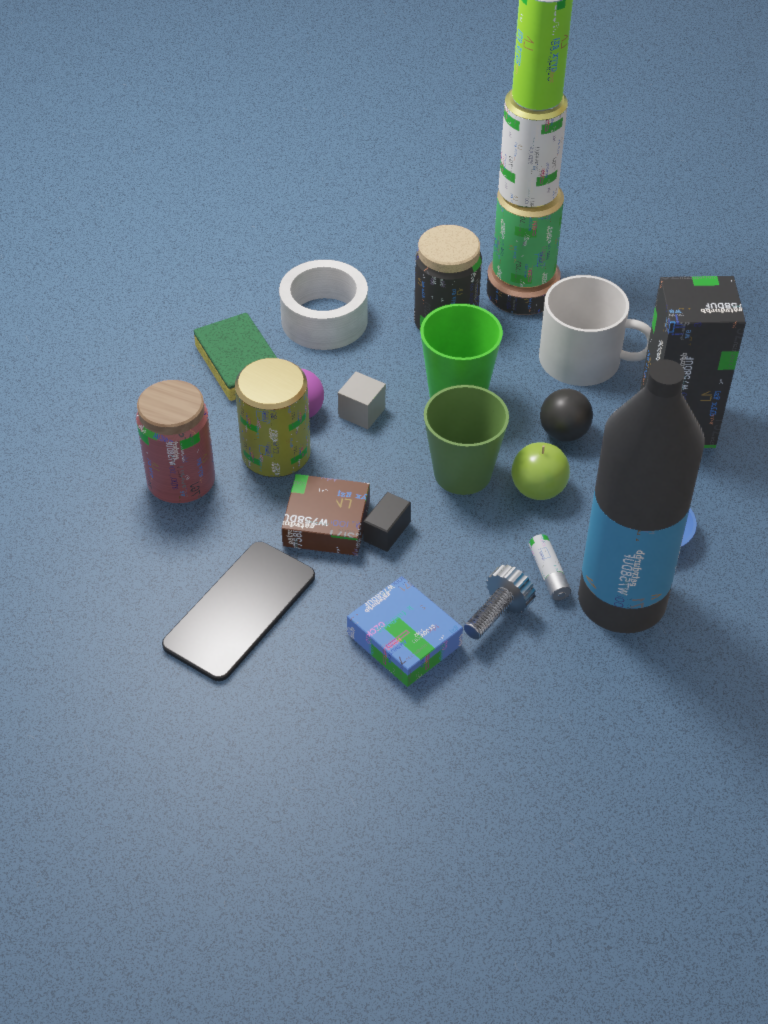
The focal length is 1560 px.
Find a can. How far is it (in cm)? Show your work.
Location: (527, 242)
Edge pixels: (495, 234), (559, 238)
Apparent size = √((559 - 495)² + (238 - 234)²) = 64 px
Actual size ≈ 7.2 cm
Distance from the camera = focal length · actual size / apparent size = 1560 · 7.2 / 64 = 175.5 cm
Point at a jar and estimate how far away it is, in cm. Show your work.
Location: (446, 270)
Edge pixels: (415, 277), (480, 279)
Apparent size = √((480 - 415)² + (279 - 277)²) = 65 px
Actual size ≈ 7.3 cm
Distance from the camera = focal length · actual size / apparent size = 1560 · 7.3 / 65 = 175.2 cm
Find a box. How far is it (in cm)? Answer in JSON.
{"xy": [699, 342], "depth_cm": 155.8}
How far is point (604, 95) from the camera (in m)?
2.10
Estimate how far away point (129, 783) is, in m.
1.41
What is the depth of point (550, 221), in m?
1.72
